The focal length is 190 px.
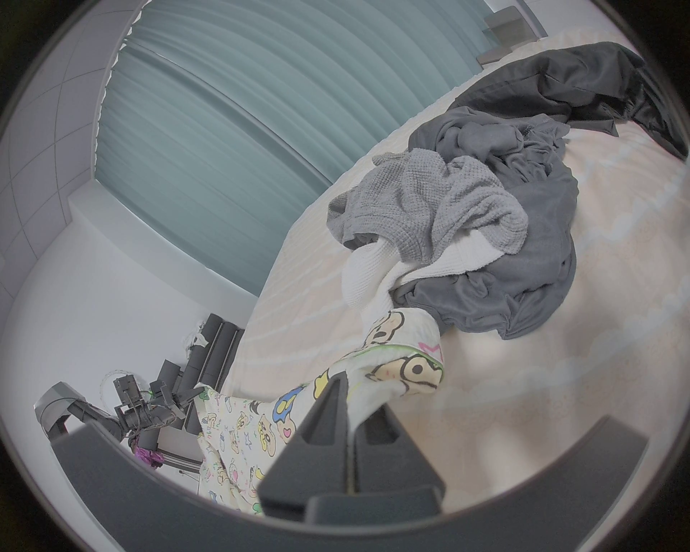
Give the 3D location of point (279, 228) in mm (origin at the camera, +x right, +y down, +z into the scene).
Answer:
(-573, -425, 1563)

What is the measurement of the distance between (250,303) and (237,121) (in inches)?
74.38

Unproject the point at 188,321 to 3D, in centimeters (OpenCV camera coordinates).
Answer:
(-164.7, 47.6, 158.2)

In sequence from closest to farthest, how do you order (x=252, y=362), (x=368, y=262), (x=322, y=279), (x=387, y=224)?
(x=387, y=224)
(x=368, y=262)
(x=322, y=279)
(x=252, y=362)

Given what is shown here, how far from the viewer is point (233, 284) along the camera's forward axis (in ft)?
6.87

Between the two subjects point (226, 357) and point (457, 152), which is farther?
point (226, 357)

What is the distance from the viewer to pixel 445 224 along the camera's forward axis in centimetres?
12.1

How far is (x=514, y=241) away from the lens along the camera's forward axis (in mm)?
92

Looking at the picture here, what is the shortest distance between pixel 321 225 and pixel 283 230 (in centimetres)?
107.4

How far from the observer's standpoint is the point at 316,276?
1.395 ft

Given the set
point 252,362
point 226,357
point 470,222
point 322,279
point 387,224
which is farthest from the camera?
point 226,357

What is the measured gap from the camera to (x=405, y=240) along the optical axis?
13.4 centimetres

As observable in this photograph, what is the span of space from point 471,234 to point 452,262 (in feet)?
0.09

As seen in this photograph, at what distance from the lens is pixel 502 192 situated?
3.53 inches

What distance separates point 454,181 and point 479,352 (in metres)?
0.13

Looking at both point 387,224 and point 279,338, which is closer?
point 387,224

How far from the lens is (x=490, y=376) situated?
0.10m

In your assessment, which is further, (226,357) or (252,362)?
(226,357)

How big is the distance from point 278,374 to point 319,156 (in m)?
1.24

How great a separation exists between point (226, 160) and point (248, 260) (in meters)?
1.04

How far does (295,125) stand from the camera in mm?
930

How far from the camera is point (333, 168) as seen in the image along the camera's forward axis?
3.736 ft

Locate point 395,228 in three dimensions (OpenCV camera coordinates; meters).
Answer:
(0.039, -0.037, 0.137)
